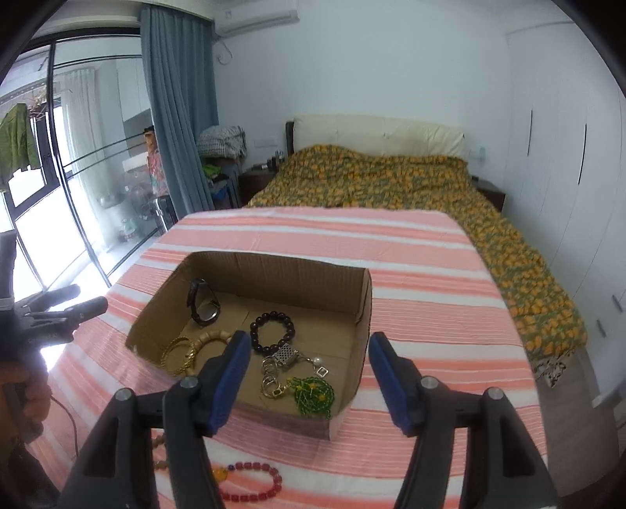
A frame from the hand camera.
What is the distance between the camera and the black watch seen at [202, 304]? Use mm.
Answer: Maybe 397 millimeters.
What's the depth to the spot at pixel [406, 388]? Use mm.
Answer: That's 74 millimeters.
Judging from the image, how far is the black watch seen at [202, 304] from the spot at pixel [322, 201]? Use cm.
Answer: Roughly 126.6 centimeters.
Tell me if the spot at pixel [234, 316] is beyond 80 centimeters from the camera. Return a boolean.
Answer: False
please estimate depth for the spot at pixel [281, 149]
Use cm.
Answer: It's about 231.0 centimeters away.
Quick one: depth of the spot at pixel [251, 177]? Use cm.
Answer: Close to 230.3 centimeters.
